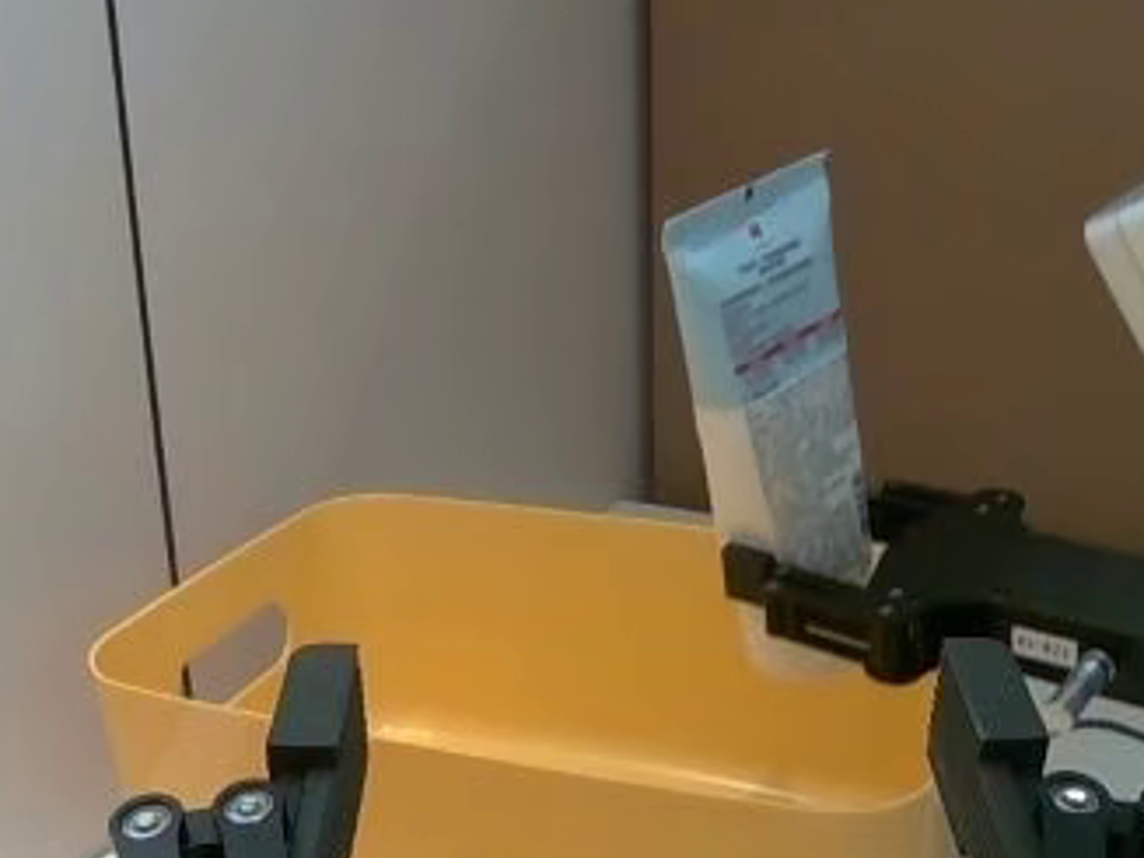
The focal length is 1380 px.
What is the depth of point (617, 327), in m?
0.931
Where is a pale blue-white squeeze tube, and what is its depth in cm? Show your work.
Location: (753, 253)
Opposite edges: (742, 185), (786, 561)
Apparent size = √((786 − 742)² + (561 − 185)²) = 379 px
Real size ≈ 12.3 cm
Depth = focal length × real size ÷ apparent size = 1380 × 12.3 ÷ 379 = 44.8 cm
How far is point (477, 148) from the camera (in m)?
0.755
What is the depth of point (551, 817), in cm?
41.7
